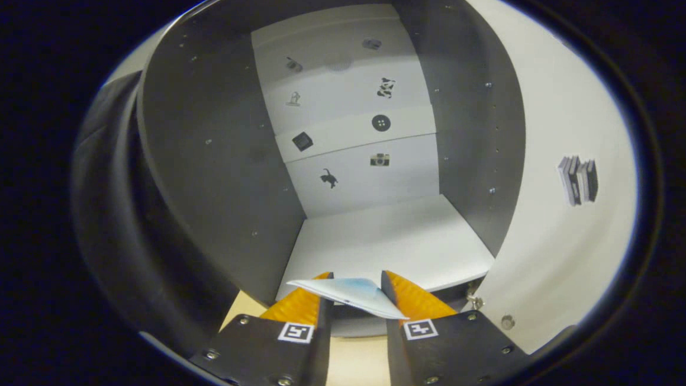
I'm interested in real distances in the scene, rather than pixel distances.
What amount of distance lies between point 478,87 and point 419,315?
0.899 feet

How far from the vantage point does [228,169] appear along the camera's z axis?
0.786 feet

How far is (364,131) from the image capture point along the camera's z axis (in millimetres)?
382

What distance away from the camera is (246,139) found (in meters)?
0.291

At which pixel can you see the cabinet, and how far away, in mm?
(212, 155), 208 mm

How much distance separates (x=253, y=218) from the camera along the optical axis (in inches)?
10.74

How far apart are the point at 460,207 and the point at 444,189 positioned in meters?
0.077

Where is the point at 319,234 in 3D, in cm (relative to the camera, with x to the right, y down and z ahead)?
(-4.9, 9.9, 39.4)

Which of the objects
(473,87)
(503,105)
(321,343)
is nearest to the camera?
(321,343)

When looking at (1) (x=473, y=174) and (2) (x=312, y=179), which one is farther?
(2) (x=312, y=179)

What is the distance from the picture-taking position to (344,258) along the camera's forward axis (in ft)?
1.027

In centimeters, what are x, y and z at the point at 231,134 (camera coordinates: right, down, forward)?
(-17.3, -10.4, 25.0)

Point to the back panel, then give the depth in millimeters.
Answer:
[354,125], 378 millimeters

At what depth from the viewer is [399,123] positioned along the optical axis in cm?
36.8

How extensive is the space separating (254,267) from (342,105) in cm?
36.9

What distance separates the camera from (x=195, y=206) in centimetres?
16.9

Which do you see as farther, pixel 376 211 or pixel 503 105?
pixel 376 211

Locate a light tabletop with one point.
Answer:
(354, 369)

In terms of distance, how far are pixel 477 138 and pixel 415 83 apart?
21.2 centimetres

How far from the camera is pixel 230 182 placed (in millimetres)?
239
